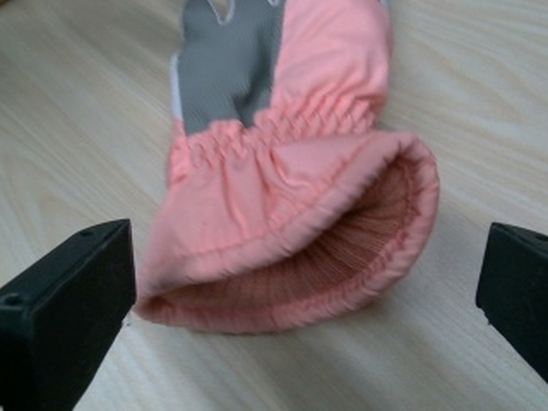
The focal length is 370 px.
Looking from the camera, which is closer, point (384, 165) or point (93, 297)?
point (93, 297)

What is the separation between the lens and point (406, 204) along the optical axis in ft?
0.367

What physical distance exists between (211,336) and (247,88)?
93mm

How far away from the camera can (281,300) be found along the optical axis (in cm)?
12.9

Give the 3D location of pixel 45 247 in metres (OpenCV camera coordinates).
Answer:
(-0.102, 0.019, 0.164)

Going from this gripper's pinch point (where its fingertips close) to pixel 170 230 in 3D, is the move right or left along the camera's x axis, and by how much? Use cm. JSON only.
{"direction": "left", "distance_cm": 3.4}

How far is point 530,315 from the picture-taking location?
0.075 m

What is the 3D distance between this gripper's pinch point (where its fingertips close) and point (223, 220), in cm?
2.3

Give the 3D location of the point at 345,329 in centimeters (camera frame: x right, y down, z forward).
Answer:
(2.5, 4.3, 13.0)

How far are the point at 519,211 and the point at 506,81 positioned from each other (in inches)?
2.71

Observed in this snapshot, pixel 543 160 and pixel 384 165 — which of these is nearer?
pixel 384 165

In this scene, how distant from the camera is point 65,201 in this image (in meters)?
0.176

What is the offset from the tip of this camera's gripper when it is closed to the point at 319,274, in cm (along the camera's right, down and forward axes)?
(0.8, 1.7, 1.5)

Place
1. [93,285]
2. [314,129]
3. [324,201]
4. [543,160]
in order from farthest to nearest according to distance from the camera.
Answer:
[543,160], [314,129], [324,201], [93,285]

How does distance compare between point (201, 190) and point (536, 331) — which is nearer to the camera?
point (536, 331)

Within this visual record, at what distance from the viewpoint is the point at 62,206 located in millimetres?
174

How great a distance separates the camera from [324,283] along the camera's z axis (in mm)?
127

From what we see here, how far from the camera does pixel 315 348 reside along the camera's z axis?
12.8 centimetres

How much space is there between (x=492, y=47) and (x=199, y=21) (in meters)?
0.145

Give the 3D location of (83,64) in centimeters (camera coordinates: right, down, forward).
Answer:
(-11.8, -8.7, 22.6)

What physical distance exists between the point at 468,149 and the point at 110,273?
0.481ft

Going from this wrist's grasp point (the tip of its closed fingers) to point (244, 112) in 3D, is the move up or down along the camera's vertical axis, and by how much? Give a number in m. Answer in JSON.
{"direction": "up", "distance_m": 0.041}

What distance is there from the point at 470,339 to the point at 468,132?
8.8 centimetres

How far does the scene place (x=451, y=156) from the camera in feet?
0.517

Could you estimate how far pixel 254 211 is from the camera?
10.5 cm

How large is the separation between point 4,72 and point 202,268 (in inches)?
9.02

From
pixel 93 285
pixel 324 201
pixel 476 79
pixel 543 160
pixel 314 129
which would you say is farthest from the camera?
pixel 476 79
